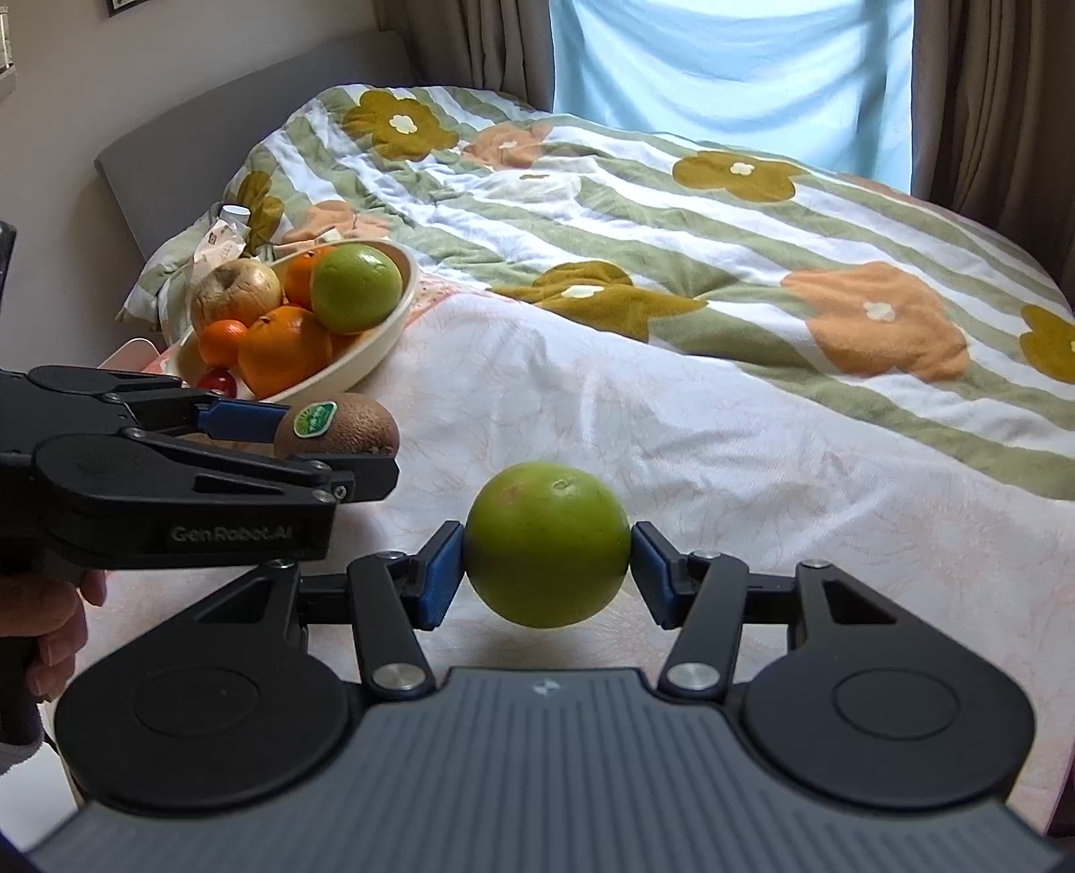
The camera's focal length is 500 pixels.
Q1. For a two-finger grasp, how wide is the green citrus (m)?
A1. 0.043

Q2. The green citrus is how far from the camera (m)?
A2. 0.119

